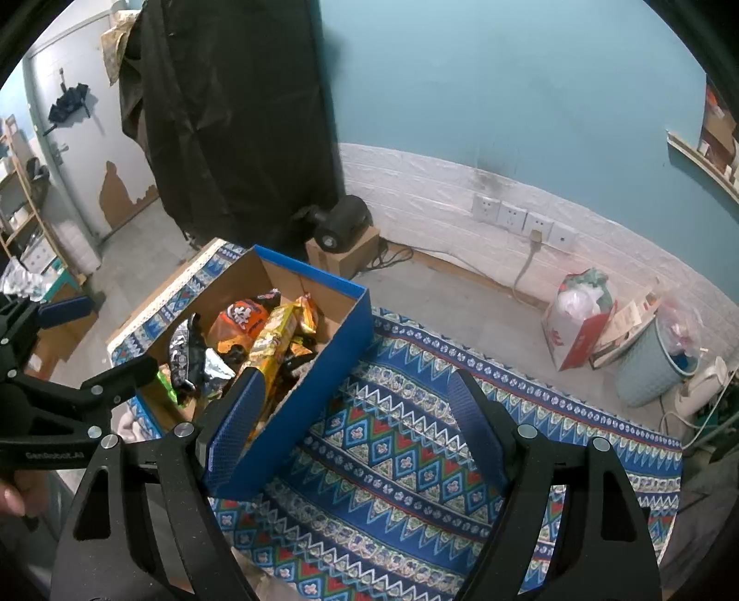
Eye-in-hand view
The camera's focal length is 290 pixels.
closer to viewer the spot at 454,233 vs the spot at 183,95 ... the spot at 183,95
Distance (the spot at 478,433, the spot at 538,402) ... 13 inches
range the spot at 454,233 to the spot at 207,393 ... 34 inches
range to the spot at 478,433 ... 3 inches
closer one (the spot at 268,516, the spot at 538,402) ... the spot at 268,516
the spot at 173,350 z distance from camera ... 12 inches
